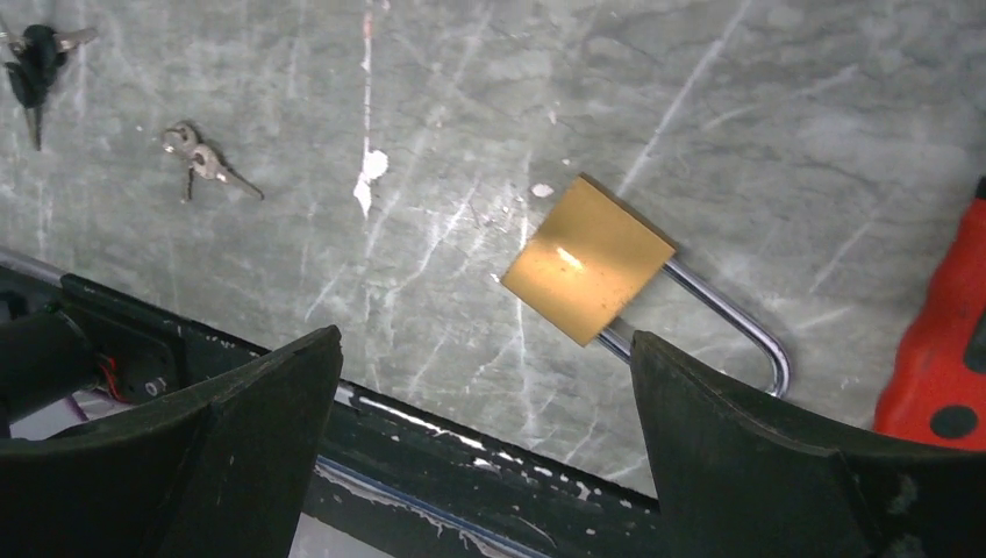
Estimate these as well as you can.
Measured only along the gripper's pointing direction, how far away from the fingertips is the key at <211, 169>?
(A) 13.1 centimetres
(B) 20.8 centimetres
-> A
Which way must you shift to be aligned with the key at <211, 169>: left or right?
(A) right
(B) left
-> B
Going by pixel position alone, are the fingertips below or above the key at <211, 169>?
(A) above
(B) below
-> B
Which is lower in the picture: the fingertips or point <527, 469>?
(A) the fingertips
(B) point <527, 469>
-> B
